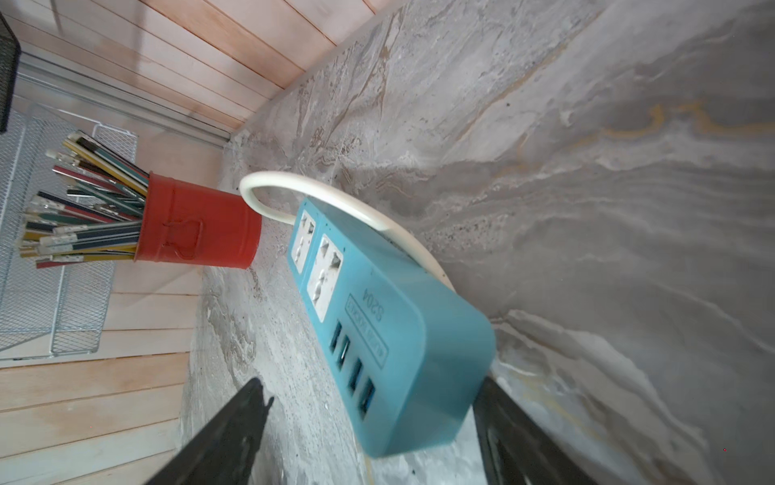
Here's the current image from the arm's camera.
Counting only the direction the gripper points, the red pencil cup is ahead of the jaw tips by 21.4 centimetres.
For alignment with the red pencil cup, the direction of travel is left.
